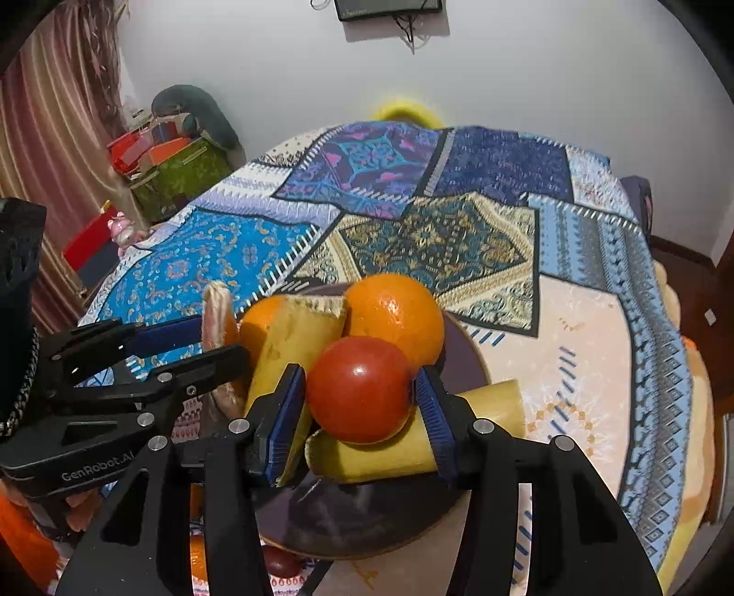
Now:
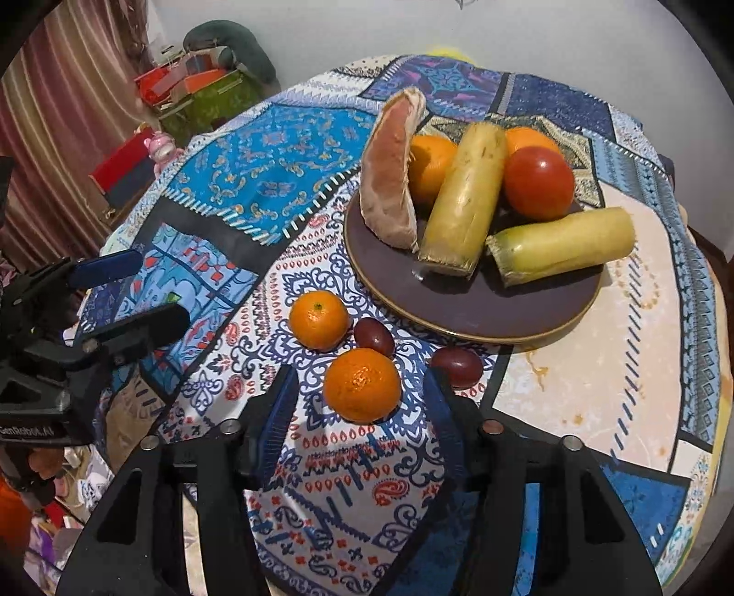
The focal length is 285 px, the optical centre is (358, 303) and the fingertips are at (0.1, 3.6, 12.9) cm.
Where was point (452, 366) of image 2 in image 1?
[271, 565]
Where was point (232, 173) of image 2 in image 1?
[141, 314]
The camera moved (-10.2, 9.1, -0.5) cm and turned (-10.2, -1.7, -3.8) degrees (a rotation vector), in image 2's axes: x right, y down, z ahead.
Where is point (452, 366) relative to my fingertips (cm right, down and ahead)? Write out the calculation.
Same point in image 1: (271, 565)
Lens distortion: too large to triangulate
Depth: about 13.3 cm
Right of the camera: about 4.6 cm
Down from the camera: about 3.1 cm
From the fingertips = (right, down, depth) - fingertips = (4.6, 3.1, 13.3) - (0.1, 3.6, 12.9) = (4.5, -0.5, 0.4) cm
Between the fingers? maybe
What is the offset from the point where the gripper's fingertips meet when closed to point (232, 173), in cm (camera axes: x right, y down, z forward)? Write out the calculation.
Same point in image 1: (141, 314)
Lens distortion: too large to triangulate
Depth: about 26.4 cm
Right of the camera: about -13.7 cm
Down from the camera: about -14.2 cm
From the fingertips = (right, down, depth) - fingertips = (-13.7, -14.2, 26.4) - (0.1, 3.6, 12.9) = (-13.8, -17.8, 13.5) cm
Between the fingers? no
